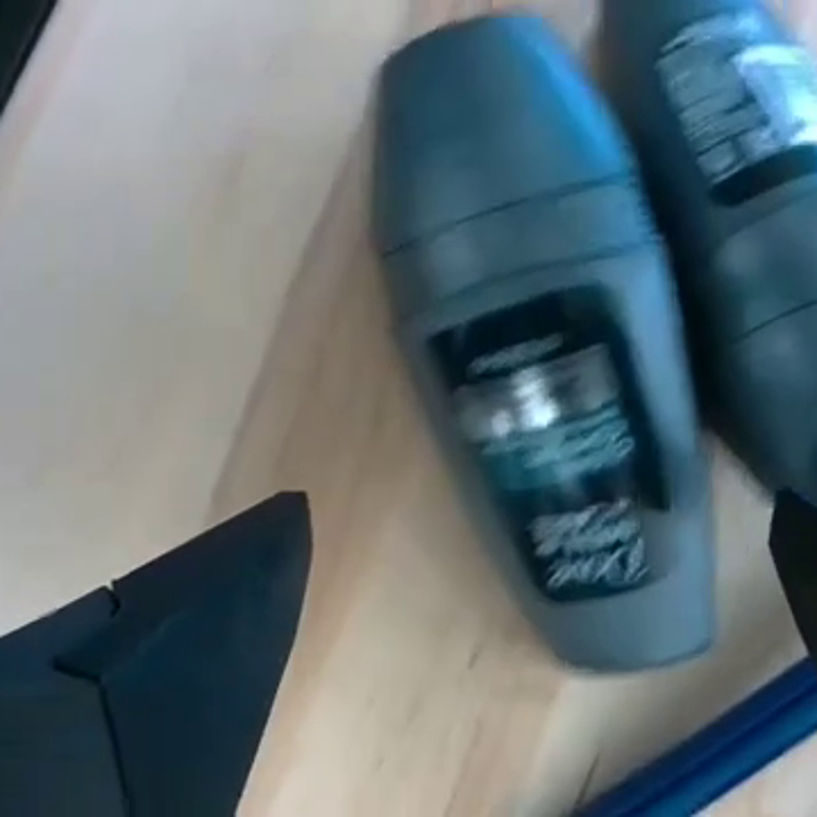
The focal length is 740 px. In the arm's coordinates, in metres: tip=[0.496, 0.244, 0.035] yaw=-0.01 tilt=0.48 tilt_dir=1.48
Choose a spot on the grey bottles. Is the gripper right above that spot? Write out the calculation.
Grey bottles: at (548, 432)
Spot straight below the gripper: (552, 530)
Offset right in the picture ≈ -0.001 m
Offset up in the picture ≈ 0.015 m
Picture right, in the arm's axes = (cos(yaw), sin(yaw)) = (cos(-0.01), sin(-0.01)) = (1.000, -0.010)
Picture up, in the arm's axes = (-sin(yaw), cos(yaw)) = (0.010, 1.000)
Move = offset right · picture right + offset up · picture up = -0.001 · (1.000, -0.010) + 0.015 · (0.010, 1.000) = (-0.001, 0.015) m
New position = tip + move = (0.496, 0.244) + (-0.001, 0.015) = (0.495, 0.259) m
Distance to move = √((-0.001)² + 0.015²) = 0.015 m
Lined up (within 0.02 m)? 0.015 < 0.02, so yes
